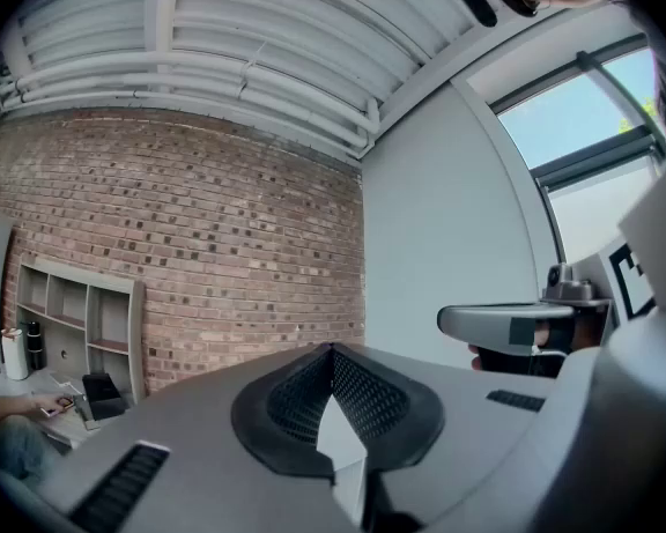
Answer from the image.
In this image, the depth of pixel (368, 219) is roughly 141.8 centimeters.
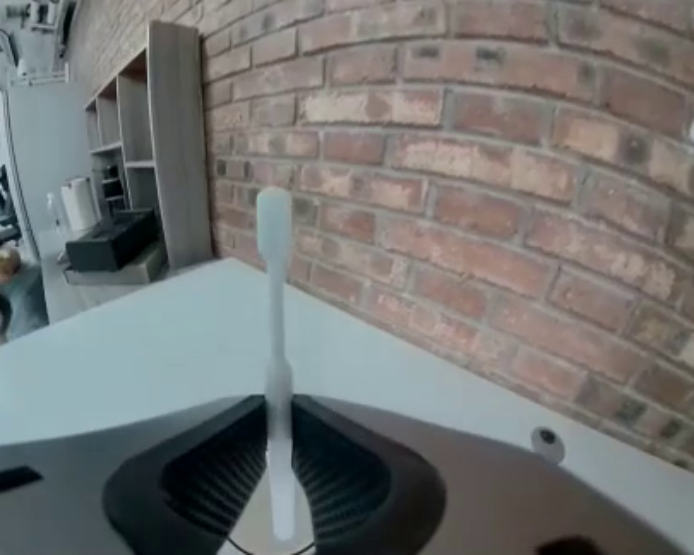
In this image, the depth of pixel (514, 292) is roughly 32.9 centimeters.
